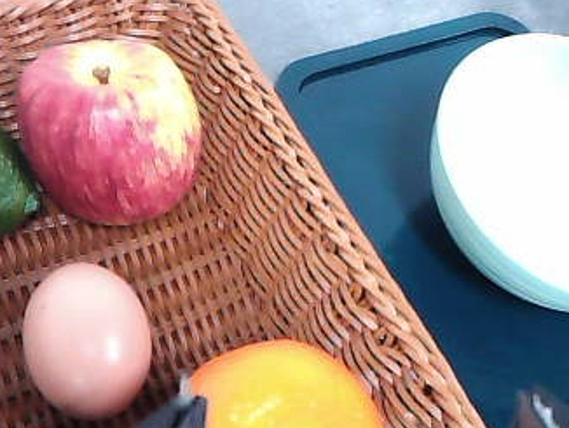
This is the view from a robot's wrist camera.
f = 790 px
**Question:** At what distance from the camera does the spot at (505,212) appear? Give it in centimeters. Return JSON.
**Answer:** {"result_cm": 38.5}

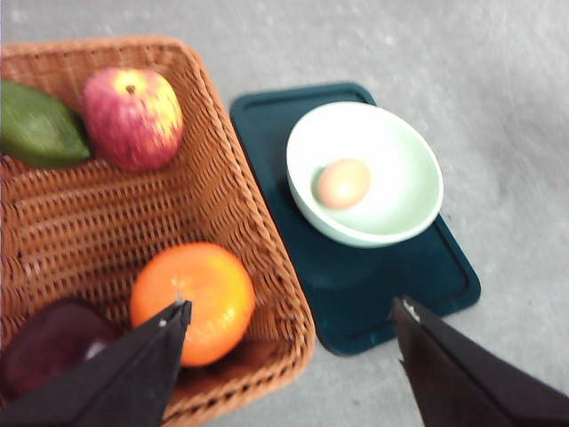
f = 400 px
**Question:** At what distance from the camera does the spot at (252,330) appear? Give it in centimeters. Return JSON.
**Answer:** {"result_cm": 28.7}

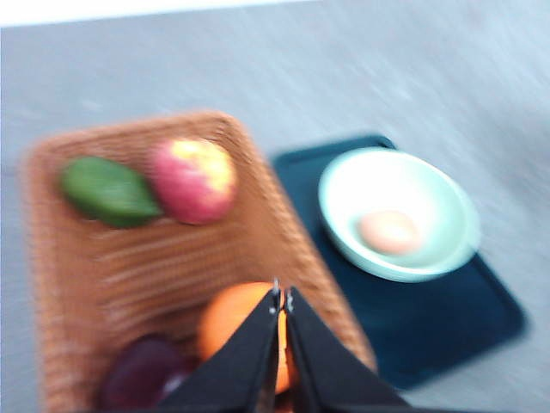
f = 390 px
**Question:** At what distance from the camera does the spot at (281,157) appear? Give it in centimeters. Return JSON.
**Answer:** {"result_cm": 46.0}

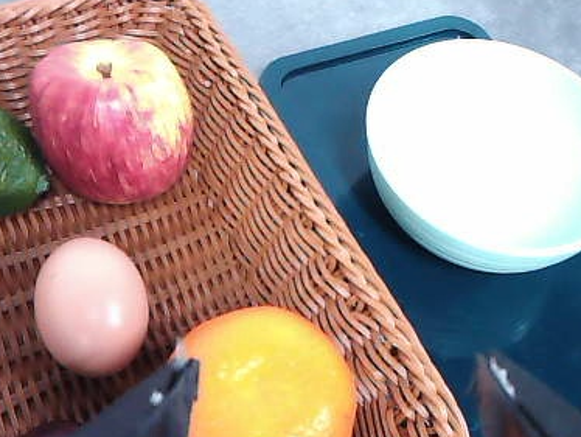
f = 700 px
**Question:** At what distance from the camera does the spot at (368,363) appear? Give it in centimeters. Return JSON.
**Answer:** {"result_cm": 29.0}

